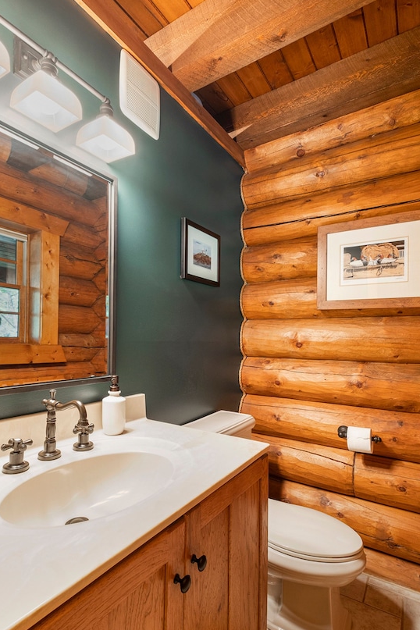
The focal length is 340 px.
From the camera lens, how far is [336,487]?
1.92 metres

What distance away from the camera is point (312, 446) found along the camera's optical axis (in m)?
2.04

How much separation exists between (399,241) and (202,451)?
1593 millimetres

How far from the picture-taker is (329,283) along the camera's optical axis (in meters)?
2.07

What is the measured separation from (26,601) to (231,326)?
6.32ft

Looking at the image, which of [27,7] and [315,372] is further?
[315,372]

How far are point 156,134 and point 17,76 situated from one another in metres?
0.61

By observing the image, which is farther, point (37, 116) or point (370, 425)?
point (370, 425)

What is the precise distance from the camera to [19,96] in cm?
108

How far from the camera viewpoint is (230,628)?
2.91ft

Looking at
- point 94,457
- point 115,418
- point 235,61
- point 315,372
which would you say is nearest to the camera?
point 94,457

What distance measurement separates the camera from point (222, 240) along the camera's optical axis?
2228 millimetres

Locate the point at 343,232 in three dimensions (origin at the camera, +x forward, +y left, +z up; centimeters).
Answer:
(204, -78, 48)

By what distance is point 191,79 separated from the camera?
6.02ft

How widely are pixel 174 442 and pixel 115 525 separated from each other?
1.71ft

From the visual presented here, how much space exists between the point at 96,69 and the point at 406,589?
2803 millimetres

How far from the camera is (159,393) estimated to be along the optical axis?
1638mm

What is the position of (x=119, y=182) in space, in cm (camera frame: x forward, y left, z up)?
(148, 39, 57)

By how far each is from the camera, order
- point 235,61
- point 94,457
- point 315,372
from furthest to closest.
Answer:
point 315,372
point 235,61
point 94,457

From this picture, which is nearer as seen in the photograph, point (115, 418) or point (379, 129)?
point (115, 418)

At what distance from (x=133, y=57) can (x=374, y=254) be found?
5.08 ft

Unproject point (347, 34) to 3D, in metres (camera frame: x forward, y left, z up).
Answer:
(1.78, -0.68, 1.39)

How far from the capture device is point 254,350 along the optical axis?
2348mm
